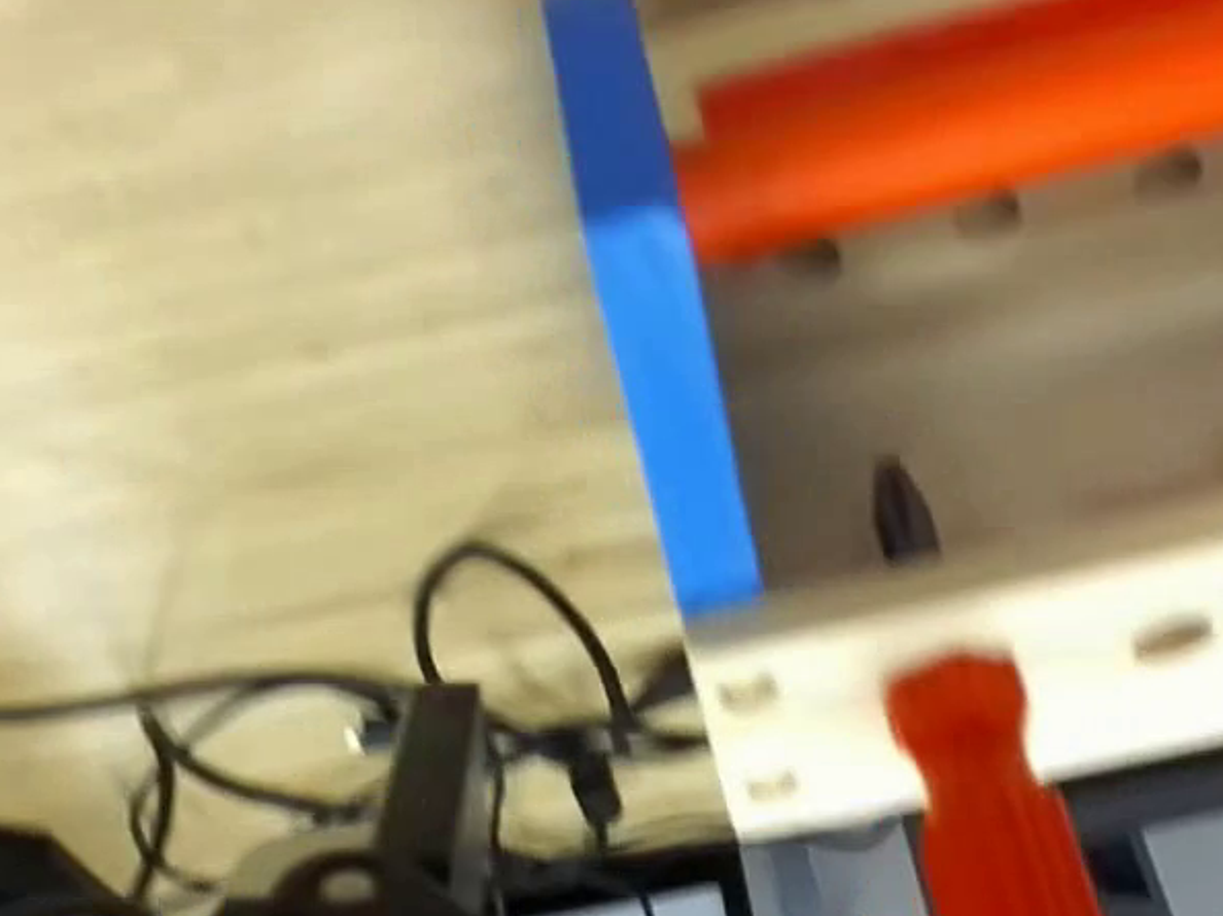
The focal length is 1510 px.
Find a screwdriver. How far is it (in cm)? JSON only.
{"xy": [1018, 894], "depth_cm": 23.7}
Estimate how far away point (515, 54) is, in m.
0.297
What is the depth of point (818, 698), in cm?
26.2
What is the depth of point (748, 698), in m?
0.260
